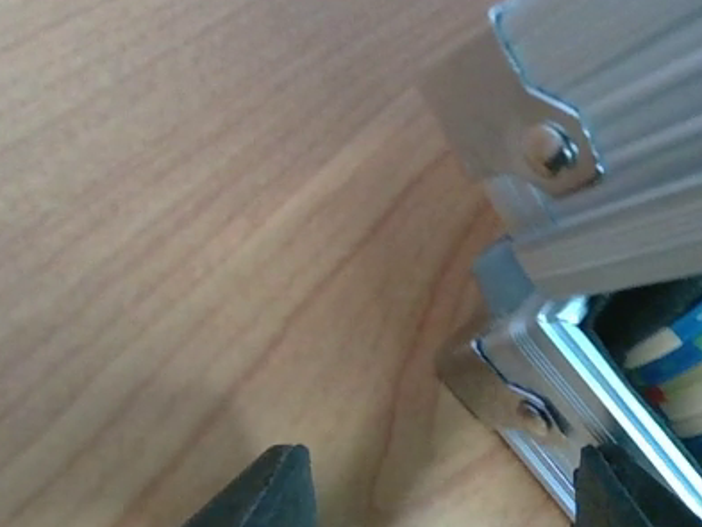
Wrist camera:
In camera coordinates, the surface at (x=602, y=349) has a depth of 8.1 cm.
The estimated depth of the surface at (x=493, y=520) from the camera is 10.9 cm.
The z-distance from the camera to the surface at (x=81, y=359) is 9.5 cm.
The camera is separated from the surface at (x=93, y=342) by 9.6 cm.
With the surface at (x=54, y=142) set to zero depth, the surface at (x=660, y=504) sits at -3.1 cm.
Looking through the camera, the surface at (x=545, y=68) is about 6.9 cm away.
